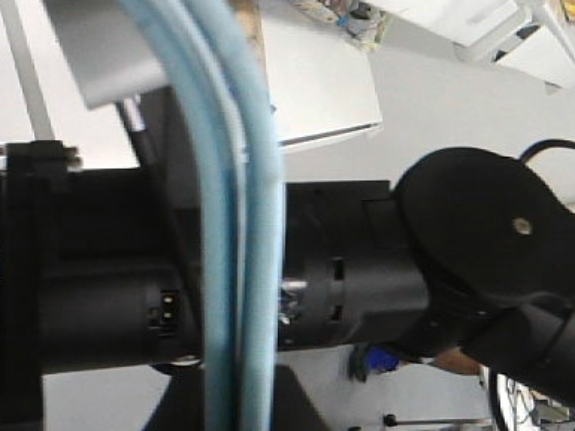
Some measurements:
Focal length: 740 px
Operator: between the spot at (247, 294) and the spot at (403, 103) which is further from camera
Robot: spot at (403, 103)
Operator: Need depth of the spot at (94, 8) from the camera. Use mm. Leave out the unit.
Robot: 172
Operator: What's the camera depth reading for the spot at (106, 363) (mm)? Leave out the unit.
Robot: 213
Operator: Which has the larger depth value, the spot at (510, 117) or the spot at (205, 149)?
Robot: spot at (510, 117)
Operator: Does the spot at (414, 78) lie beyond 3000mm of the camera?
Robot: No.
